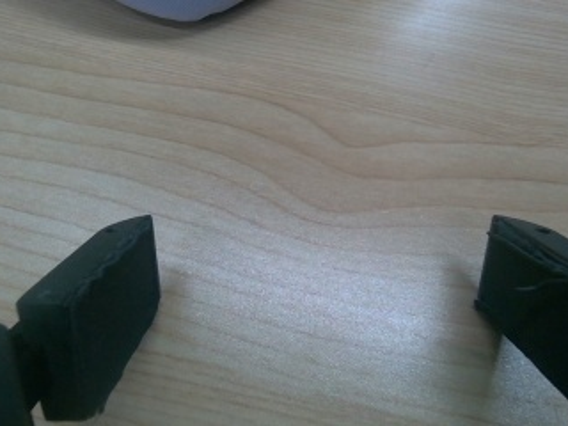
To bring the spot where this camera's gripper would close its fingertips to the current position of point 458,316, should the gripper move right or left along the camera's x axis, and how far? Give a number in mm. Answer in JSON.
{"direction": "right", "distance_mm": 36}

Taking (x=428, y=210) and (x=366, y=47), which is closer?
(x=428, y=210)

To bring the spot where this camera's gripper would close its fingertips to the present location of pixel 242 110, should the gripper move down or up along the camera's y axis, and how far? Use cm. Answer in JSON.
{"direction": "up", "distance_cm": 4.1}

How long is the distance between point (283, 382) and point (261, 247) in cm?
3.5

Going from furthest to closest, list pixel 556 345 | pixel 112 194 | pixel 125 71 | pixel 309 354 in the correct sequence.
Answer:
pixel 125 71 → pixel 112 194 → pixel 309 354 → pixel 556 345

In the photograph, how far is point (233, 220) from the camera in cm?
11.2

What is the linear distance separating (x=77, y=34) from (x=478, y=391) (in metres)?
0.181

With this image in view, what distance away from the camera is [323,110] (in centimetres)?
13.2

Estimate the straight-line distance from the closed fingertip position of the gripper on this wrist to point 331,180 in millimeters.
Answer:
18

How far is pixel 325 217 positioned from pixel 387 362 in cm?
4.2

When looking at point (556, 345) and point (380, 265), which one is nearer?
point (556, 345)

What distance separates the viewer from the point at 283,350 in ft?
0.315

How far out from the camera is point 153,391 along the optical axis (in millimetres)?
92

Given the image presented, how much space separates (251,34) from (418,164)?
3.26 inches

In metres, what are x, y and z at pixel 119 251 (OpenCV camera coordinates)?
(-0.031, 0.007, 0.073)

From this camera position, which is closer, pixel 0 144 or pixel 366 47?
pixel 0 144

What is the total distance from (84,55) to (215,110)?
0.195 ft

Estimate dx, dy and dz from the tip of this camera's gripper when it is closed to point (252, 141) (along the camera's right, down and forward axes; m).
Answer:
(-0.019, -0.030, 0.013)

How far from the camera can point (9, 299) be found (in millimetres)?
103

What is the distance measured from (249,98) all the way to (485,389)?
0.363 ft

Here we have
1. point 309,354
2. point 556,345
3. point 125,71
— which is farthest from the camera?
point 125,71

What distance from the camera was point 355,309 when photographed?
10.0 centimetres

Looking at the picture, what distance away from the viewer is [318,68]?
5.56 inches

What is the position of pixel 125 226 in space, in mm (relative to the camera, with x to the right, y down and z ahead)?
(-34, 3, 83)

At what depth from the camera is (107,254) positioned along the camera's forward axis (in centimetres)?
7.1

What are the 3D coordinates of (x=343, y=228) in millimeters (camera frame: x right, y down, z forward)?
(17, 4, 111)

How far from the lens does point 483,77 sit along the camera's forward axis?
13.9 cm
